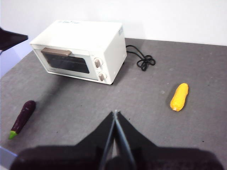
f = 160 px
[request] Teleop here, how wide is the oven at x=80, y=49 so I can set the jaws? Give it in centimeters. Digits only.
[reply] 26.7
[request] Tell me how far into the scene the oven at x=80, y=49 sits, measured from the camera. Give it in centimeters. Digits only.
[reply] 60.3
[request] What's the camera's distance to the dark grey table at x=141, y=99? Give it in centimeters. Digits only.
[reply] 65.5
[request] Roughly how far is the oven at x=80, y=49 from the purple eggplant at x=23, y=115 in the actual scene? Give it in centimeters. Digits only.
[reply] 35.1
